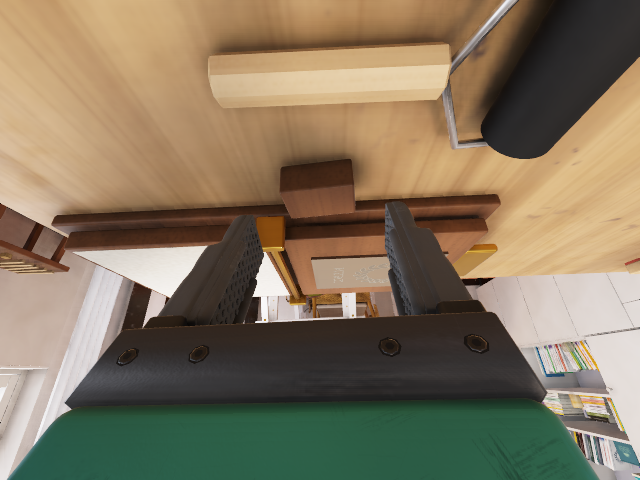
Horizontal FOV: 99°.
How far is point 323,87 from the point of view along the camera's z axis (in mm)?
115

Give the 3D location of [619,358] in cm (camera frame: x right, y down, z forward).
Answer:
(186.0, 73.6, 169.6)

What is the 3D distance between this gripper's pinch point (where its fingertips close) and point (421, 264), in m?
0.069

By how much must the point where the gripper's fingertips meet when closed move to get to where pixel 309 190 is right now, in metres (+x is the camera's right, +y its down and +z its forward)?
(-0.007, -0.027, 0.025)

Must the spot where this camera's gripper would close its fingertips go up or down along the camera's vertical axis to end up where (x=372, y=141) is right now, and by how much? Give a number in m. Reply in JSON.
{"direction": "up", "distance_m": 0.057}

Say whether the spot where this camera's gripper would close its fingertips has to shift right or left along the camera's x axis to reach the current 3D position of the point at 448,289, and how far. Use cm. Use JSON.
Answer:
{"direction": "right", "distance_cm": 3.9}

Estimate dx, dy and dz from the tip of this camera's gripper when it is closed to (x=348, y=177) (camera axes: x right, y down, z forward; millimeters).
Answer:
(18, -35, 24)

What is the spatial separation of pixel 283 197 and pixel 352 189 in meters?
0.046

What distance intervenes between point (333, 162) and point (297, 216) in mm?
49

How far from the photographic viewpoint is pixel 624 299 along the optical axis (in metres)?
1.652

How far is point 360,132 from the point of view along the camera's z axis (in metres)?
0.166

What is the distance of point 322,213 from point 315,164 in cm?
3.7

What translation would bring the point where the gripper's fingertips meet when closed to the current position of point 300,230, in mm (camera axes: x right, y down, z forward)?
(-17, -3, 79)

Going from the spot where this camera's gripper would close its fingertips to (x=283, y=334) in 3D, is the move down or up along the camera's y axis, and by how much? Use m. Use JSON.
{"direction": "down", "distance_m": 0.028}

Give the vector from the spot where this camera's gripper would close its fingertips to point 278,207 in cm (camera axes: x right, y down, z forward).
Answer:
(-3.5, -2.2, 7.6)

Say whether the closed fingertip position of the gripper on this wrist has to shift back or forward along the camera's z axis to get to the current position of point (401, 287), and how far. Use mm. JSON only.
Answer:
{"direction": "back", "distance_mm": 42}

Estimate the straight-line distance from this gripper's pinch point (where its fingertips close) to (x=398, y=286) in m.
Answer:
0.054

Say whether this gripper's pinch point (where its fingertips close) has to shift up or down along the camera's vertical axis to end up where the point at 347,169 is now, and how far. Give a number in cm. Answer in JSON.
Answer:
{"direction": "up", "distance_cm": 4.1}

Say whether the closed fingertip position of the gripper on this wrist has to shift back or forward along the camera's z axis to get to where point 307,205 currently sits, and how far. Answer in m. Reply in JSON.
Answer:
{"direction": "forward", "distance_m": 0.040}

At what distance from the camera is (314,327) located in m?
0.066
